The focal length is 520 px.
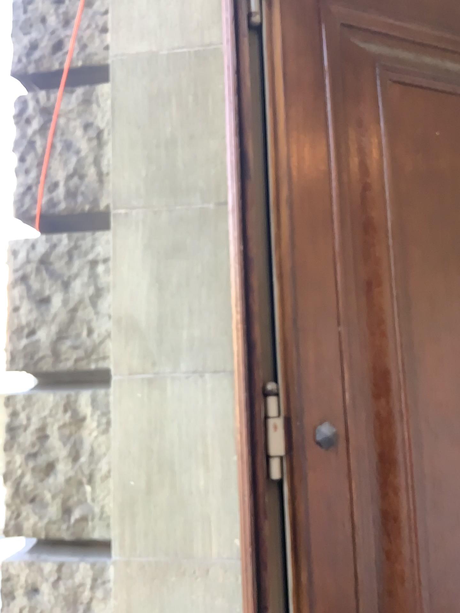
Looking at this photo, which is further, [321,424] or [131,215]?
[131,215]

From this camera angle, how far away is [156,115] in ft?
5.32

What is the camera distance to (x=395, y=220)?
148 centimetres

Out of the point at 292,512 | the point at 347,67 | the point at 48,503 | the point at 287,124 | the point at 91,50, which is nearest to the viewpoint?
the point at 292,512

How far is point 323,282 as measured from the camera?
4.43 feet

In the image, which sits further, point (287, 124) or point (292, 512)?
point (287, 124)

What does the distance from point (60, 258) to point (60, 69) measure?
0.66 metres

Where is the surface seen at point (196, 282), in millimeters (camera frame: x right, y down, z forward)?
(-96, -51, 1540)

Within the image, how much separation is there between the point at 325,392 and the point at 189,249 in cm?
58

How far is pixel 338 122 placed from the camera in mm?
1457

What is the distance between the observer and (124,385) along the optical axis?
1.53m

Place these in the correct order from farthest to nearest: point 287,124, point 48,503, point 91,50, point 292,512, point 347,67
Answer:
point 91,50 → point 48,503 → point 347,67 → point 287,124 → point 292,512

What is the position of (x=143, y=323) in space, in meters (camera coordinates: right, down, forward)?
(-0.25, 0.07, 1.54)

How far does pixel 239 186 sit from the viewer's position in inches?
52.4

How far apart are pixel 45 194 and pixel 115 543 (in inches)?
43.8

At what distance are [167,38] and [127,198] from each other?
0.53 metres

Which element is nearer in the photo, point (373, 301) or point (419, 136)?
point (373, 301)

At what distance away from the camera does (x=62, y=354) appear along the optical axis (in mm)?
1649

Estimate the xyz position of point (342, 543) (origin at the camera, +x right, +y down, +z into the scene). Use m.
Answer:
(0.28, 0.60, 1.27)

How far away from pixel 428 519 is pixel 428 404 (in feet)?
0.99

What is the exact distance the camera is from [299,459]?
50.0 inches

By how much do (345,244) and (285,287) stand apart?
211 mm

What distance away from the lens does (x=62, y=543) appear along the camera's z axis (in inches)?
64.0
